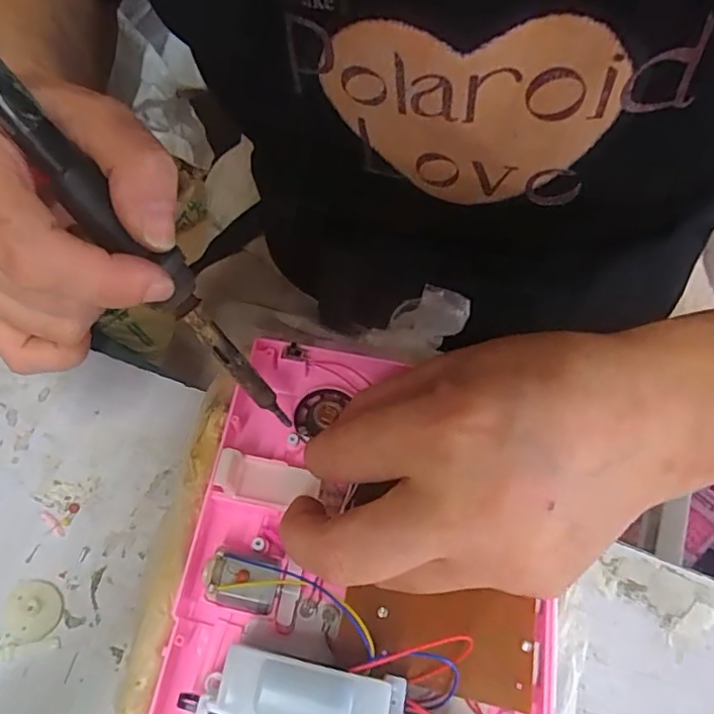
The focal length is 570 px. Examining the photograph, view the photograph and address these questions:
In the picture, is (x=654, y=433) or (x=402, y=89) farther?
(x=402, y=89)

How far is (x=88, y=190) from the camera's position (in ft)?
0.581

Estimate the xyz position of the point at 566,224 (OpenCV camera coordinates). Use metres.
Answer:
(0.100, -0.064, 0.300)

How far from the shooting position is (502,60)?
19.7 centimetres

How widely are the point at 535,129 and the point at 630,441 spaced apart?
0.112 meters

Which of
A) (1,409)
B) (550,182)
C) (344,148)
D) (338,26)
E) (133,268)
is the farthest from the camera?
(344,148)

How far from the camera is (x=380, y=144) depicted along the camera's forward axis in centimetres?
24.5

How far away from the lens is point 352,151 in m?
0.324

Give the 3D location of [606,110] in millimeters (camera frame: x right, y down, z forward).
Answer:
(81, -80, 206)

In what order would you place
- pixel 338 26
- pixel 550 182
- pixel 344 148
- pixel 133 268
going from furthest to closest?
pixel 344 148, pixel 550 182, pixel 338 26, pixel 133 268

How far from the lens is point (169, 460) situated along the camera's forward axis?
0.262 meters

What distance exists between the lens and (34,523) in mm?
240

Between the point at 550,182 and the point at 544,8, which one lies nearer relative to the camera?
the point at 544,8

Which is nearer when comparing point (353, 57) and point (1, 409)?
point (353, 57)

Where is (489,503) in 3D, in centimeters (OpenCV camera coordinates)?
(3.5, 4.0, 15.9)

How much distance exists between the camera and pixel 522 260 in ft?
1.035

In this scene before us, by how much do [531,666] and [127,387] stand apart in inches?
8.41

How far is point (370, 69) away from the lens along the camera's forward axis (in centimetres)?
20.8

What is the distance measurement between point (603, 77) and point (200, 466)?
7.56 inches

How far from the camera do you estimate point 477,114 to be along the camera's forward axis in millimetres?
215

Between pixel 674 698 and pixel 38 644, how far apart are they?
0.845ft

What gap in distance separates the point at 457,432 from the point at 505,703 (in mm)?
106

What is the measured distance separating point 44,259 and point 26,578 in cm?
15.4
